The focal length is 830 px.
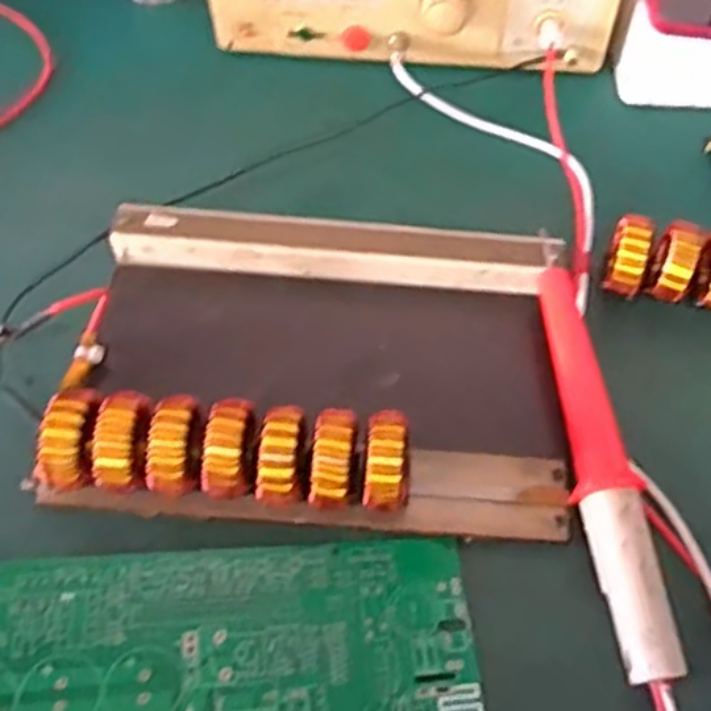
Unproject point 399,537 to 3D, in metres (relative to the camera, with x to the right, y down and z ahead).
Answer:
(0.025, 0.102, 0.465)

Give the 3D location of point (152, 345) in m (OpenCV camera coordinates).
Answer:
(-0.129, -0.007, 0.541)

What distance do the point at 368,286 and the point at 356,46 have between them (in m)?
0.228

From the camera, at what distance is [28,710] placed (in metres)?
0.386

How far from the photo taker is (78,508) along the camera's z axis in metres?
0.479

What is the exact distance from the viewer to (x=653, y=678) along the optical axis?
0.410m

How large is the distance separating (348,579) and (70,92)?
44.8 centimetres

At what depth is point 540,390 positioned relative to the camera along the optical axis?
50.7cm

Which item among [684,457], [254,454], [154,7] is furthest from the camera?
[154,7]

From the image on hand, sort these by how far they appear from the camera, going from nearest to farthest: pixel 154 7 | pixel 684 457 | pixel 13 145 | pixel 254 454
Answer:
pixel 254 454, pixel 684 457, pixel 13 145, pixel 154 7

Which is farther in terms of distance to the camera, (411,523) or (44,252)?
(44,252)

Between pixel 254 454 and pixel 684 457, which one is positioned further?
pixel 684 457

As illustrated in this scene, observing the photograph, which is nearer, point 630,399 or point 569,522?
point 569,522

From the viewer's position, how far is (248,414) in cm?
44.3

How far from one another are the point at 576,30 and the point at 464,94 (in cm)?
10.3

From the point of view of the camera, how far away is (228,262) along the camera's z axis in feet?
1.798

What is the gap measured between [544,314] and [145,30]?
443 millimetres

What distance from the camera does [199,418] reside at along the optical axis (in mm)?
446

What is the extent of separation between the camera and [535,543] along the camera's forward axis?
1.534 feet

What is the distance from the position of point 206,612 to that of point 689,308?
0.364 meters

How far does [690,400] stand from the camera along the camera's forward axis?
1.739ft

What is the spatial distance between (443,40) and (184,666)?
48.9 centimetres

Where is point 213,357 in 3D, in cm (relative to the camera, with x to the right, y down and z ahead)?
(-8.9, 0.1, 53.7)
